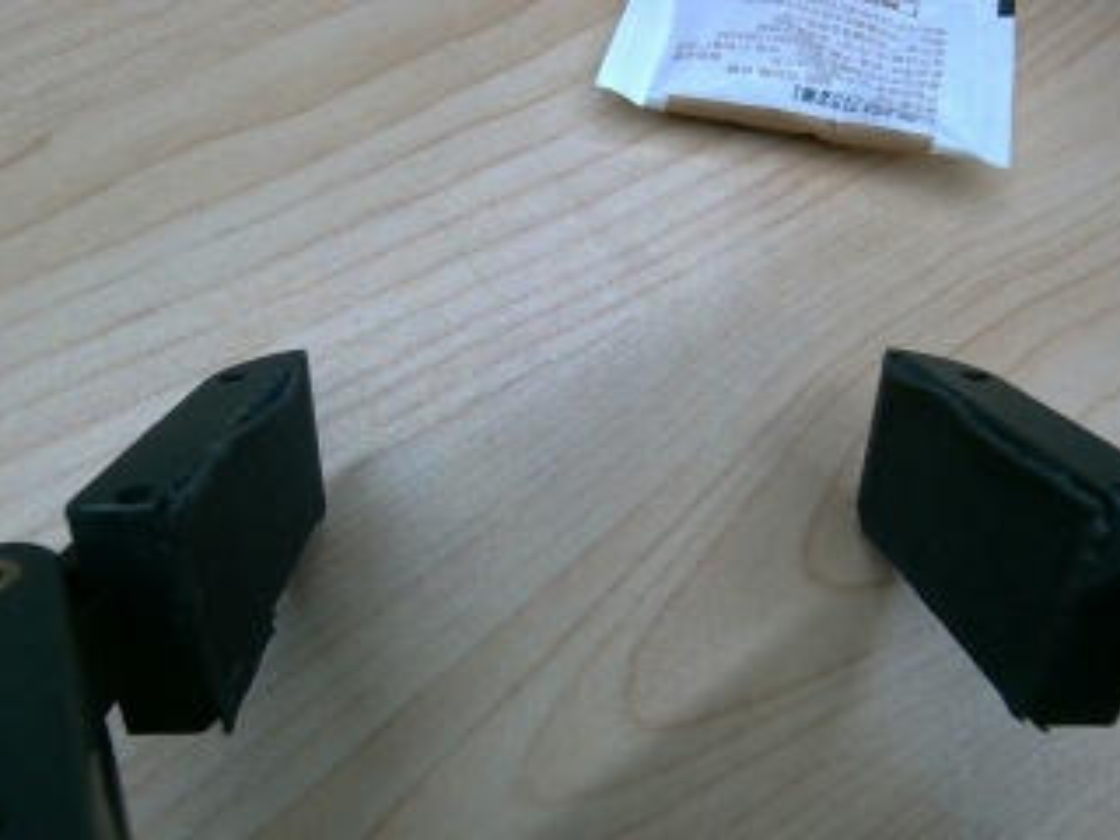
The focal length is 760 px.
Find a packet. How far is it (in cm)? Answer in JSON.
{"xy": [880, 75], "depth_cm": 12.6}
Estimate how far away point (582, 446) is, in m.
0.107
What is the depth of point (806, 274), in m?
0.119
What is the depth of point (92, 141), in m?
0.128
